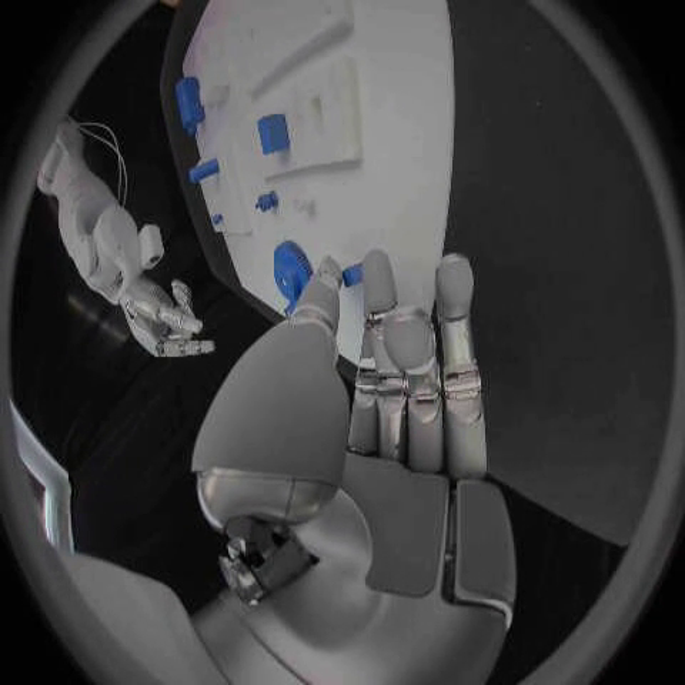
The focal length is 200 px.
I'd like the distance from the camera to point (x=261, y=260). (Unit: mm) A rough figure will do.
257 millimeters.

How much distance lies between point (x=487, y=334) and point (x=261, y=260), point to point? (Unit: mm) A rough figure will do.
278 millimeters.

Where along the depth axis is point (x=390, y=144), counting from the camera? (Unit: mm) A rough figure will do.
85 millimeters.

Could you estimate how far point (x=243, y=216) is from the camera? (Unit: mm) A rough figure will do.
211 millimeters.

